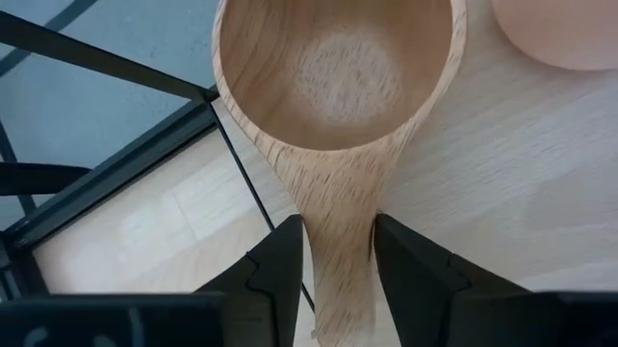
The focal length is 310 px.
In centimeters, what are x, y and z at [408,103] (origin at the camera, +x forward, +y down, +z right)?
(11.5, -2.7, 3.6)

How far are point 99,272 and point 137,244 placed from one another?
4.3cm

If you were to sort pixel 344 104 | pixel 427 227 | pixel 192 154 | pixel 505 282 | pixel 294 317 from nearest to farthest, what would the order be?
pixel 505 282, pixel 294 317, pixel 344 104, pixel 427 227, pixel 192 154

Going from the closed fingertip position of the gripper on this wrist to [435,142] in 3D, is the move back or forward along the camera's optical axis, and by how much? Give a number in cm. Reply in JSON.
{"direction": "forward", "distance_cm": 4.0}

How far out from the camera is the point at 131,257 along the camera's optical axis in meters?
0.239

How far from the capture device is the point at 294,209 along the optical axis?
165mm

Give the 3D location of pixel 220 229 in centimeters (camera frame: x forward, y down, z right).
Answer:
(22.3, 3.8, -6.5)

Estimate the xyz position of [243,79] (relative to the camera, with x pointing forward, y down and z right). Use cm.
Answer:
(10.8, -3.4, -2.3)

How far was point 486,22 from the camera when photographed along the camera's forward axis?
0.471 ft

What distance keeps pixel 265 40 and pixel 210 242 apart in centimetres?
15.7

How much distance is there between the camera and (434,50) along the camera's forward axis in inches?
4.13

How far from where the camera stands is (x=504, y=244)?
0.468ft

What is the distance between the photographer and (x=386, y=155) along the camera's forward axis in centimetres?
8.8

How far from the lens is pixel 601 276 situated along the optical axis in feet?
0.441

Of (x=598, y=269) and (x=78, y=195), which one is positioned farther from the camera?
(x=78, y=195)

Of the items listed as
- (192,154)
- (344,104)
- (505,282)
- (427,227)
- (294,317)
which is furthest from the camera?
(192,154)

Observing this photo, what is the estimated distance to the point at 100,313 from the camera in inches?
1.40

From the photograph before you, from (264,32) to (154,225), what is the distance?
18.1 centimetres

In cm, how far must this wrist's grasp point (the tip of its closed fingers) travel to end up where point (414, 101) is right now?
5.4

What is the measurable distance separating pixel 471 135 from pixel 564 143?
3.8 cm

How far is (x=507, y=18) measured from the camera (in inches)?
5.58

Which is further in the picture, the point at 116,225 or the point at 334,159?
the point at 116,225

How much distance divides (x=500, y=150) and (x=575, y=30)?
60mm

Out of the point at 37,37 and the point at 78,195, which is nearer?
the point at 37,37

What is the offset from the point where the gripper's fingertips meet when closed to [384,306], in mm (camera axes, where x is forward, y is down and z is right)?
(45, 46, 26)

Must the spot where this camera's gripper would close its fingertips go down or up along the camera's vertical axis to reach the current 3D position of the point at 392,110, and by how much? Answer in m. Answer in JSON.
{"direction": "up", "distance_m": 0.045}

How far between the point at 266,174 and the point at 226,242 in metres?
0.080
